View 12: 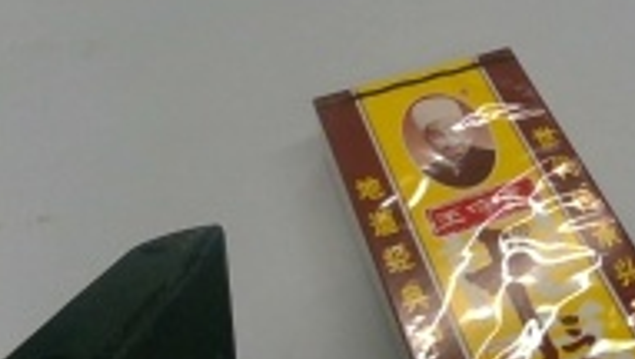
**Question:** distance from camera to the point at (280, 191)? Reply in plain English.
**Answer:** Measured from the camera, the point at (280, 191) is 8.2 inches away.

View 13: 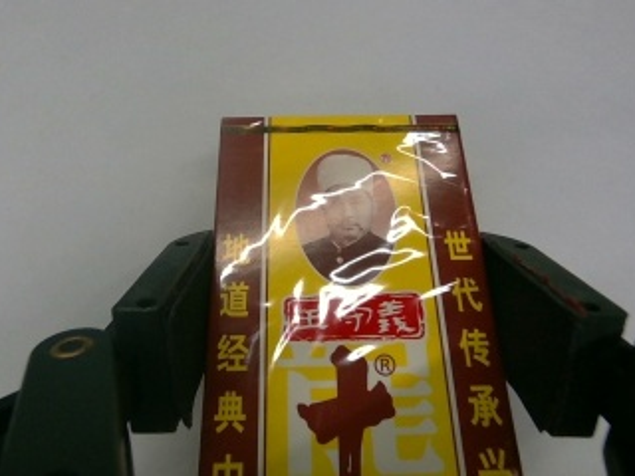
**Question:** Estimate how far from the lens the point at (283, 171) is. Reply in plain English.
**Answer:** The camera is separated from the point at (283, 171) by 3.5 inches.

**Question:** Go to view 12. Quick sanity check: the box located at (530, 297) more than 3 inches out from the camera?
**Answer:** Yes

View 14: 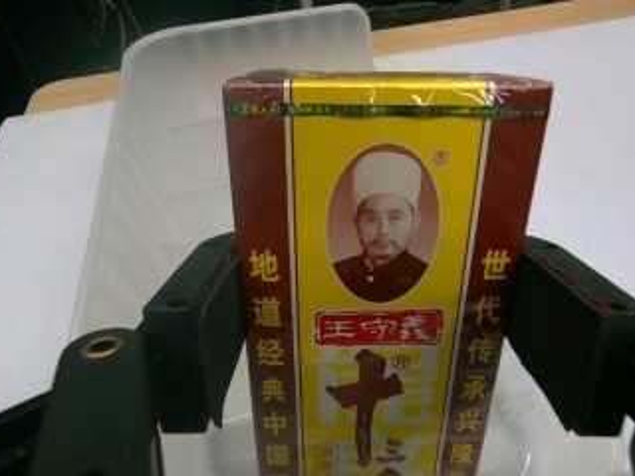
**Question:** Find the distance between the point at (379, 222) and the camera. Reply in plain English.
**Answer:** In camera coordinates, the point at (379, 222) has a depth of 3.1 inches.

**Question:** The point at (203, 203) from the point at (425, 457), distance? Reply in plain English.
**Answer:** The distance of the point at (203, 203) from the point at (425, 457) is about 5.6 inches.

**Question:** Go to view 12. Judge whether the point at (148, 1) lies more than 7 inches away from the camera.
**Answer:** Yes

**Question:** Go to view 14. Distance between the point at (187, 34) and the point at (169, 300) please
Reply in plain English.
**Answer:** distance from the point at (187, 34) to the point at (169, 300) is roughly 7.6 inches

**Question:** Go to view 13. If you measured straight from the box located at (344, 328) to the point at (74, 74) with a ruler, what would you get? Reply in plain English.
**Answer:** Measured point to point, the box located at (344, 328) and the point at (74, 74) are 5.0 inches apart.

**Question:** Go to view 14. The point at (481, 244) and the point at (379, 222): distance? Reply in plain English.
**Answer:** Between the point at (481, 244) and the point at (379, 222), the distance is 0.8 inches.

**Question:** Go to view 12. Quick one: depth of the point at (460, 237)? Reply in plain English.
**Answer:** Looking through the camera, the point at (460, 237) is about 6.4 inches away.

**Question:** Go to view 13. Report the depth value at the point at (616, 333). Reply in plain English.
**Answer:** The image puts the point at (616, 333) at a depth of 2.5 inches.

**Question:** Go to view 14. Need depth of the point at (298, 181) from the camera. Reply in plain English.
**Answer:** The distance from the camera to the point at (298, 181) is 3.0 inches.

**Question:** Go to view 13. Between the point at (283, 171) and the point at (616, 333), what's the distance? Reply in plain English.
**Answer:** The point at (283, 171) and the point at (616, 333) sit about 2.5 inches from each other.

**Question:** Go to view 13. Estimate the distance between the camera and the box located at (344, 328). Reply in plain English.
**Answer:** The range from the camera to the box located at (344, 328) is 3.0 inches.

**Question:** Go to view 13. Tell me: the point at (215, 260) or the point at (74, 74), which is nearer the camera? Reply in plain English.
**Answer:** When the point at (215, 260) and the point at (74, 74) are compared by distance to the camera, the closer is the point at (215, 260).

